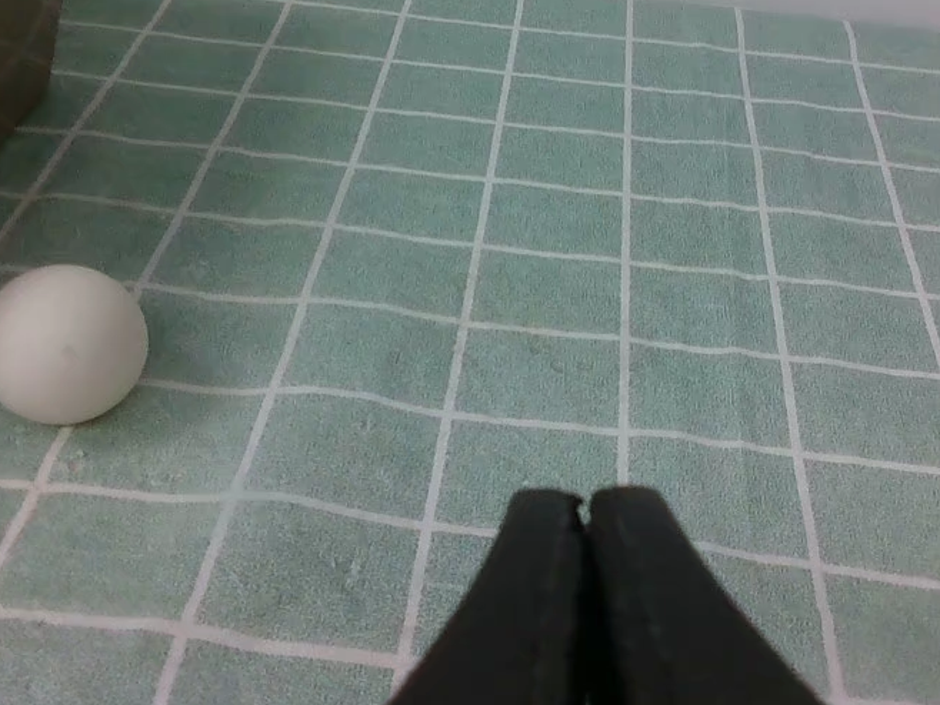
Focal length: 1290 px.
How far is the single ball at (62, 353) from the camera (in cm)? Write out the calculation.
Actual size ~ 4.1 cm
Endpoints: (62, 264), (62, 425)
Size in the image = 425 - 264 = 161 px
Distance from the camera = focal length * actual size / size in the image = 1290 * 4.1 / 161 = 32.9 cm
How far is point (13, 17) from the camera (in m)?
0.406
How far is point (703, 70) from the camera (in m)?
0.531
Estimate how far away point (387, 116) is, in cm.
48.3
